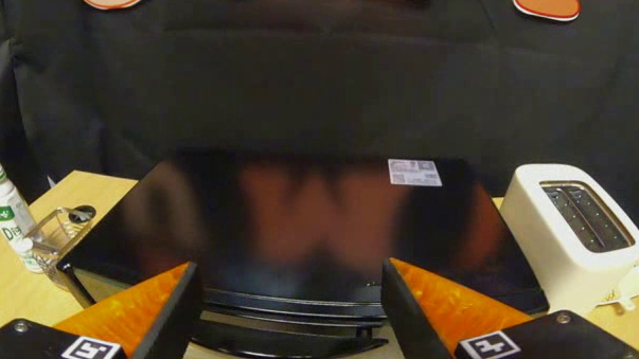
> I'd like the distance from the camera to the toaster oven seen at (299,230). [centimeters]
roughly 22.5 centimeters
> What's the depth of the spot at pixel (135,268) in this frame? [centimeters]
roughly 18.0 centimeters
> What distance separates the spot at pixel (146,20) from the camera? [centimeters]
roughly 53.5 centimeters
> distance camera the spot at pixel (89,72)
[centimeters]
roughly 62.6 centimeters
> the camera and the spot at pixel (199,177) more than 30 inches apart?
no
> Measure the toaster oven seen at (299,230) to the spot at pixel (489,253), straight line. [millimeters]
roughly 127 millimeters
